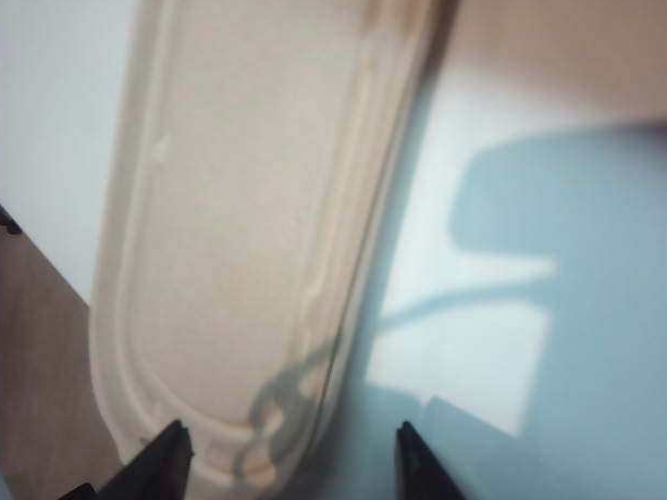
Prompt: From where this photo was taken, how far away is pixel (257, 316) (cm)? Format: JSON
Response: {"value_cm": 15.0}

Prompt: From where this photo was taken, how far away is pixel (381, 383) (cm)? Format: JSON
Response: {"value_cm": 12.7}

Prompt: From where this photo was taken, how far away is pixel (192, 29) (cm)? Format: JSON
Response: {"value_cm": 17.9}

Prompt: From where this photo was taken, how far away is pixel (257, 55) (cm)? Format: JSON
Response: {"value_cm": 15.8}

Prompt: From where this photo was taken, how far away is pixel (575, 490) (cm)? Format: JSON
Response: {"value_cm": 9.7}

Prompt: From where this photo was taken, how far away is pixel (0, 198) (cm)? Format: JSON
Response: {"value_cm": 30.4}

